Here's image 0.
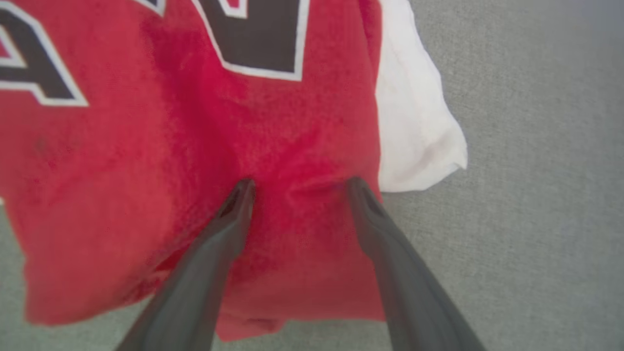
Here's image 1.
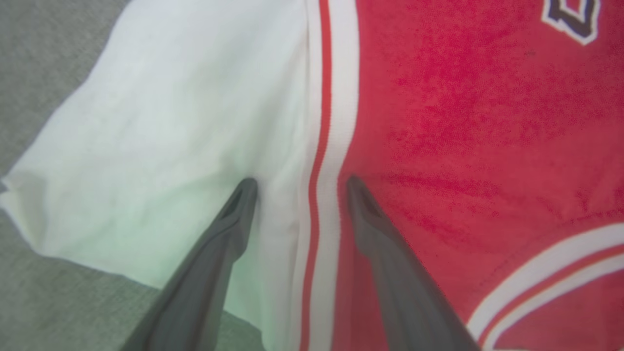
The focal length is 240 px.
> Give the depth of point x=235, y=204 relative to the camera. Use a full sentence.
Point x=235, y=204 sits 87 mm from the camera.
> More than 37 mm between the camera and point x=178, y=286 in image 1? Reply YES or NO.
YES.
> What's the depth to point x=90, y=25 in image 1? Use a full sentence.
Point x=90, y=25 in image 1 is at a depth of 78 mm.
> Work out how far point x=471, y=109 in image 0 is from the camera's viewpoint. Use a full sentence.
The camera's distance to point x=471, y=109 in image 0 comes out to 151 mm.
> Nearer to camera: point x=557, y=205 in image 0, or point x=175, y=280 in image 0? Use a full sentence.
Checking point x=557, y=205 in image 0 against point x=175, y=280 in image 0, the one with less depth is point x=175, y=280 in image 0.
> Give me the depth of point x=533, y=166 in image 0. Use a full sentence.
The distance from the camera to point x=533, y=166 in image 0 is 149 mm.
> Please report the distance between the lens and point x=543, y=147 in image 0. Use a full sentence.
The depth of point x=543, y=147 in image 0 is 152 mm.
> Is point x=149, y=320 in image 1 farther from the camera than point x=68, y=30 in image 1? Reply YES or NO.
NO.
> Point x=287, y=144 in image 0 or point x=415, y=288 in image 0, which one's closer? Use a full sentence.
Comparing how far point x=415, y=288 in image 0 and point x=287, y=144 in image 0 are from the camera, the nearer is point x=415, y=288 in image 0.
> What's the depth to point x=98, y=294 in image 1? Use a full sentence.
The picture puts point x=98, y=294 in image 1 at a depth of 84 mm.
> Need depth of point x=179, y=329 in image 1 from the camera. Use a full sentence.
Point x=179, y=329 in image 1 lies at roughly 52 mm from the camera.
